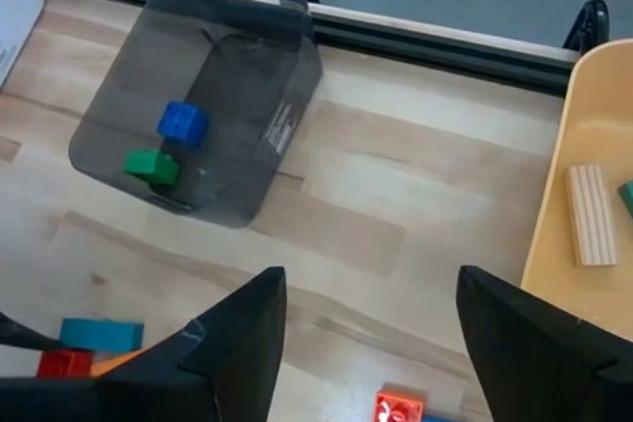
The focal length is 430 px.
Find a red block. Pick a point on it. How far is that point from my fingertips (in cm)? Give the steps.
Where the fingertips would meet: pixel (383, 290), depth ≈ 10.9 cm
Red block: pixel (64, 363), depth ≈ 35.0 cm
Forward = object depth − fingertip depth = 35.0 − 10.9 = 24.1 cm
Right of the fingertips ≈ -24.1 cm
Down from the fingertips ≈ 10.3 cm
Straight-line distance = √(forward² + right² + down²) = √(24.1² + (-24.1)² + 10.3²) = 35.6 cm
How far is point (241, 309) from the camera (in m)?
0.08
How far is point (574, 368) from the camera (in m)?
0.06
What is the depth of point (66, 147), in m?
0.43
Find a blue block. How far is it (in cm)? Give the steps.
Position in the image: (100, 336)
Edge pixels: (99, 351), (102, 319)
Size in pixels = √((102 − 99)² + (351 − 319)²) = 32 px
Real size ≈ 2.6 cm
Distance from the camera = focal length × real size ÷ size in pixels = 430 × 2.6 ÷ 32 = 34.9 cm
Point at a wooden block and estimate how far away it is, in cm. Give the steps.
Position in the image: (589, 198)
Edge pixels: (585, 165), (597, 264)
Size in pixels = √((597 − 585)² + (264 − 165)²) = 100 px
Real size ≈ 7.1 cm
Distance from the camera = focal length × real size ÷ size in pixels = 430 × 7.1 ÷ 100 = 30.5 cm
